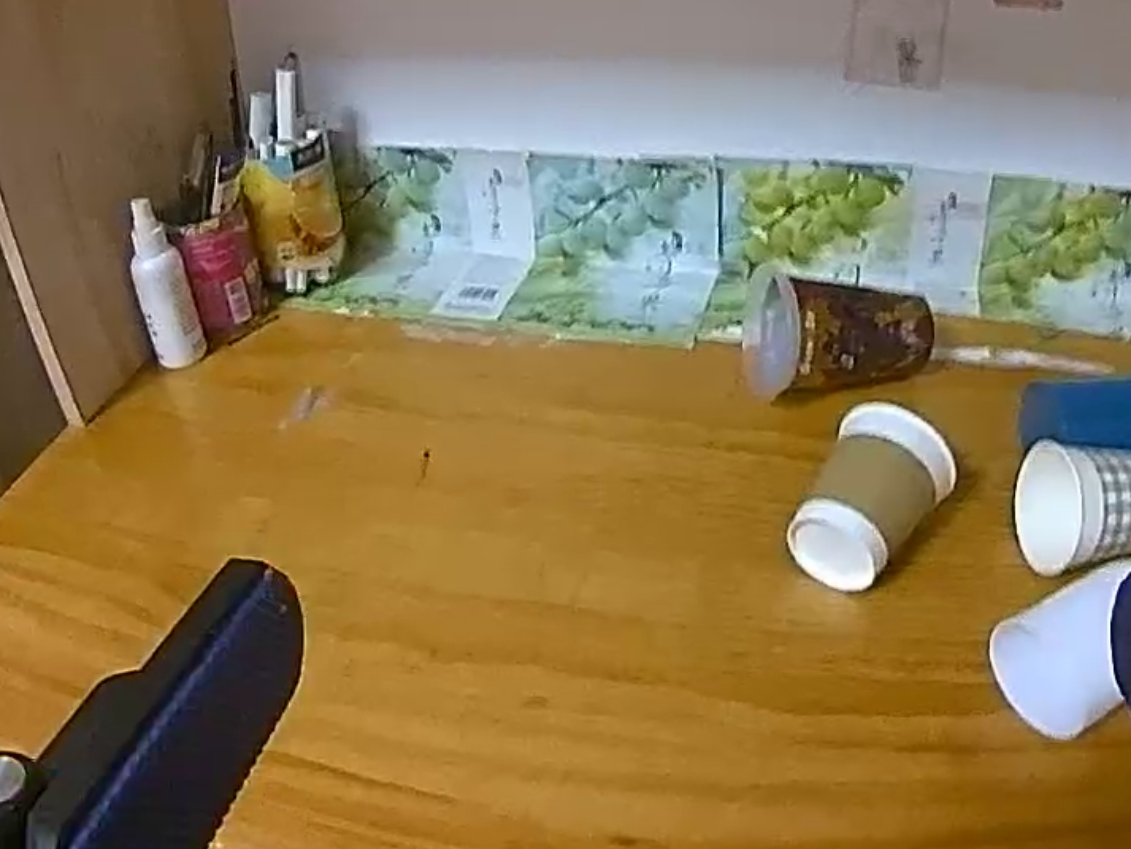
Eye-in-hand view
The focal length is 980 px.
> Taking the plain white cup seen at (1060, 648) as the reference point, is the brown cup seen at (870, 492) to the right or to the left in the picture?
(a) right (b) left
b
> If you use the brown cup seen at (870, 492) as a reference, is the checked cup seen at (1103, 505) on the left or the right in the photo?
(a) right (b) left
a
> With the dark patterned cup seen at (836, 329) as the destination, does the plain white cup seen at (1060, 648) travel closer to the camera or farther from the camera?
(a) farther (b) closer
a
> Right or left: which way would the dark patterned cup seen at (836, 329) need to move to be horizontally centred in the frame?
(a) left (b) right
a
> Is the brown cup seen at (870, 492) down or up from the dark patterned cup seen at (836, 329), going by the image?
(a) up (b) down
b
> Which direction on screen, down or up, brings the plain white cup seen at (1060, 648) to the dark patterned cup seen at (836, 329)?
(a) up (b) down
a
